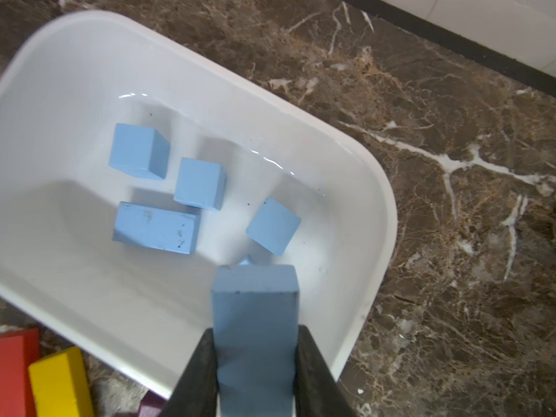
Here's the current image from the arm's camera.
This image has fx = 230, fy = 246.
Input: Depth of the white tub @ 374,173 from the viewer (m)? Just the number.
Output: 0.140
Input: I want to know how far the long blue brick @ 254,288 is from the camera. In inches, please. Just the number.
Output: 2.9
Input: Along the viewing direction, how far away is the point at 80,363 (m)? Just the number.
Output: 0.167
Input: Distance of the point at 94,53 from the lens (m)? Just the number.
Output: 0.148
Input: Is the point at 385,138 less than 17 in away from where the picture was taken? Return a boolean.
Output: true
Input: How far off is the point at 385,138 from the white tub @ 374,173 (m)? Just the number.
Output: 0.092
